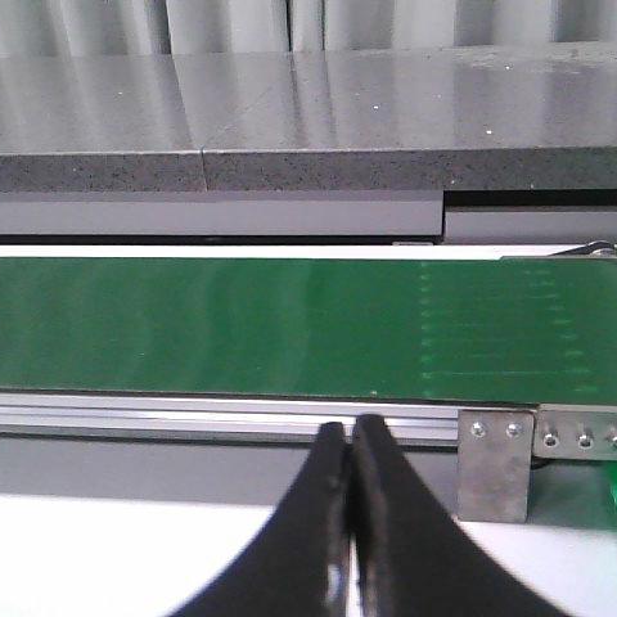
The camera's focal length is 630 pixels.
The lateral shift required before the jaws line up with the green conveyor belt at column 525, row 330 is 9.2 centimeters to the right.
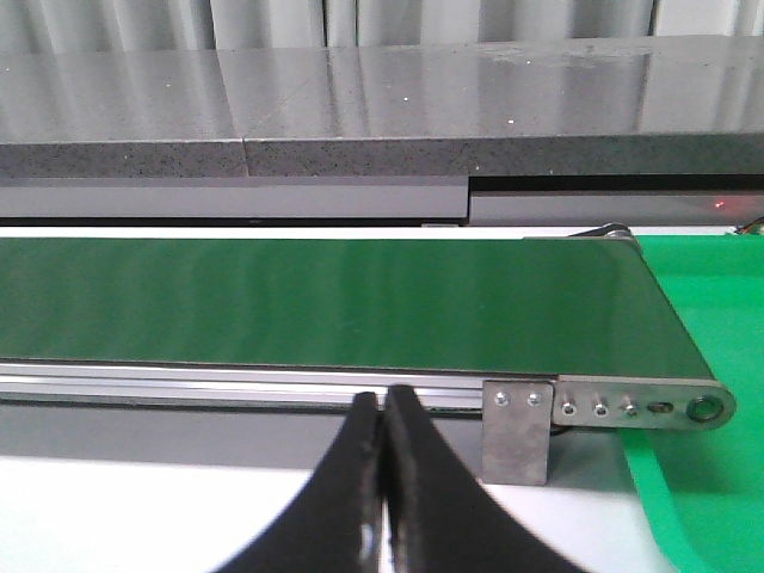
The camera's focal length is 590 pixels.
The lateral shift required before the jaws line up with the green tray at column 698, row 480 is 16.4 centimeters to the right.
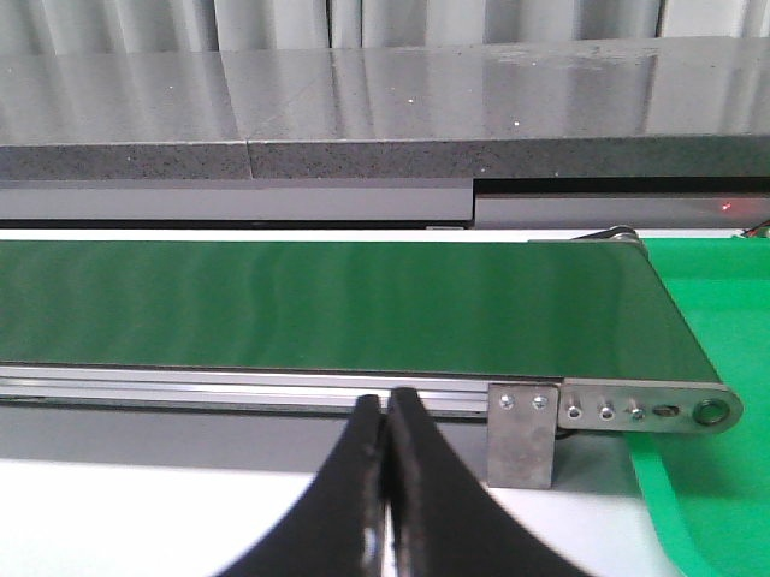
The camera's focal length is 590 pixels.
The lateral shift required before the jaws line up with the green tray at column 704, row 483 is 16.4 centimeters to the right.
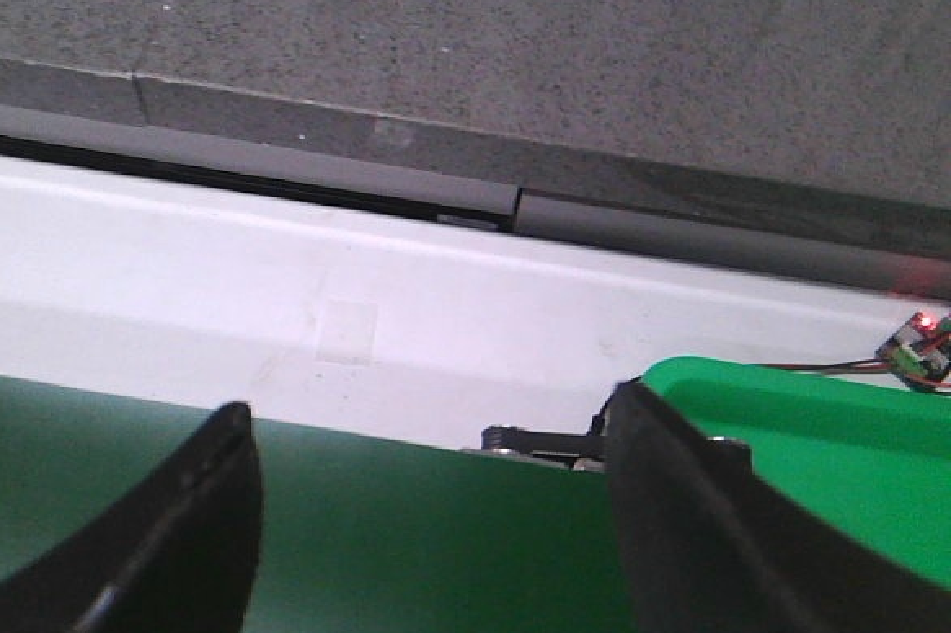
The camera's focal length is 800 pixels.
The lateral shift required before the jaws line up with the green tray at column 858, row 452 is 23.1 centimeters to the right.
